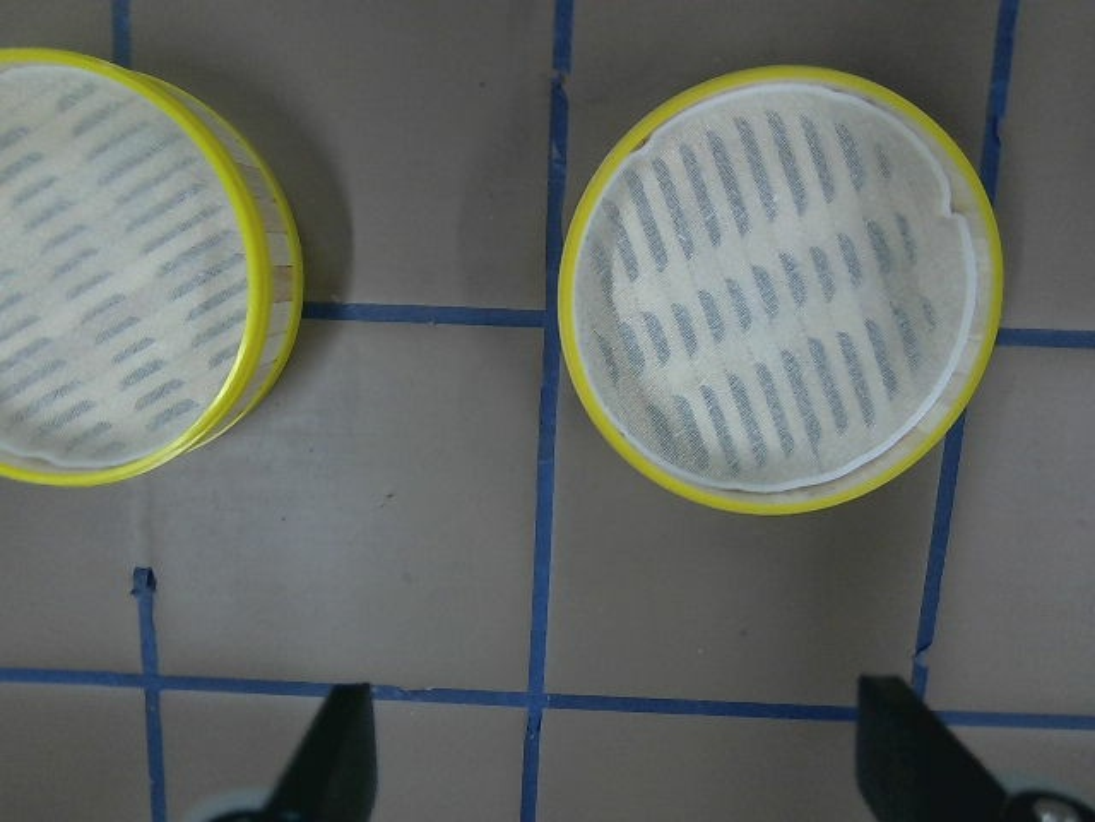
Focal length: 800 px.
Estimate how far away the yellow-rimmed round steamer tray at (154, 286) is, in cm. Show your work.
Real span ~ 19.5 cm
Edges: (151, 77), (151, 468)
Span in pixels = 468 - 77 = 391 px
Distance from the camera = focal length * real span / span in pixels = 800 * 19.5 / 391 = 39.9 cm
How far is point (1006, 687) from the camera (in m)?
0.493
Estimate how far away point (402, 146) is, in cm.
44.4
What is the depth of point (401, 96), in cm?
43.9
